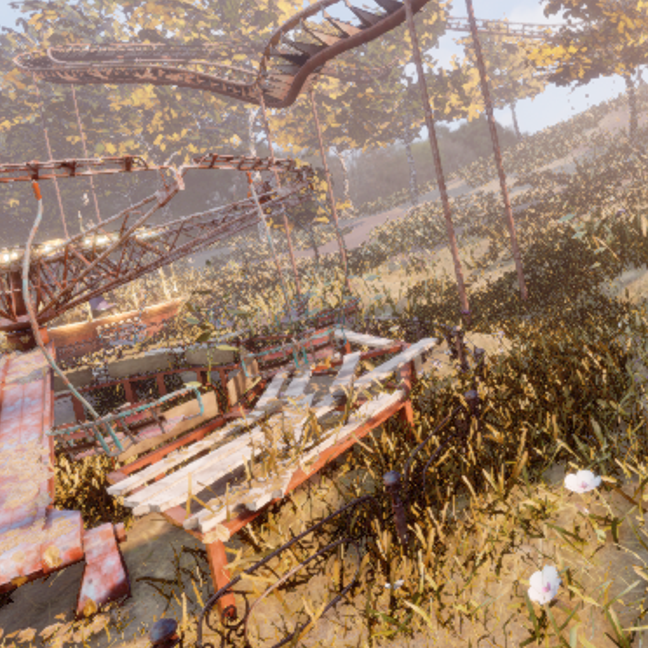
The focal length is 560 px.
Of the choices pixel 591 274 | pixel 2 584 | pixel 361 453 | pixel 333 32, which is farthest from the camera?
pixel 333 32

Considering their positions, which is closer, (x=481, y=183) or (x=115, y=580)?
(x=115, y=580)

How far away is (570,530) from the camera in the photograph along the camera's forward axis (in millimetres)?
4540

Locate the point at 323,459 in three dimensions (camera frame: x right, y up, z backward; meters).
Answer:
(0.05, -1.32, -6.06)

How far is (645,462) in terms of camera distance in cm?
495

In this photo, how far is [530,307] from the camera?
14.4 metres

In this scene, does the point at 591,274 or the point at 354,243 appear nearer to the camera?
the point at 591,274

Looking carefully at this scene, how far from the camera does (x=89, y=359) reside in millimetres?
24672

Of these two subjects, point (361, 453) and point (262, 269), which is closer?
point (361, 453)

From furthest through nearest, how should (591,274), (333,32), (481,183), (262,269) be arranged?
(333,32), (481,183), (262,269), (591,274)

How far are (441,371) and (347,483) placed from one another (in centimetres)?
566

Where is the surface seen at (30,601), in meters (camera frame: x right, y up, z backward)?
(-2.71, -2.56, -6.34)

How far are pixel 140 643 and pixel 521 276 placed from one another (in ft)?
39.7

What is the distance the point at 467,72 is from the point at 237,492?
2129 inches

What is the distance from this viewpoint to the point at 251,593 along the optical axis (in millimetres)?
5258

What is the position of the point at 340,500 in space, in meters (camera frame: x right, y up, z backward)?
(0.24, -1.82, -6.37)

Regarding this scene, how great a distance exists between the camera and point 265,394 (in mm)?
8919

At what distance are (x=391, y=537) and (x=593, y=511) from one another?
173cm

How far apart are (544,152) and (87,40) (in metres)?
54.7

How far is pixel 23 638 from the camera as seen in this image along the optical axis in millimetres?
5646

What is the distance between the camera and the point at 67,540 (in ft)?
18.7

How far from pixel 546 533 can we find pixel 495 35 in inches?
2612

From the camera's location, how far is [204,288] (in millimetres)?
38154
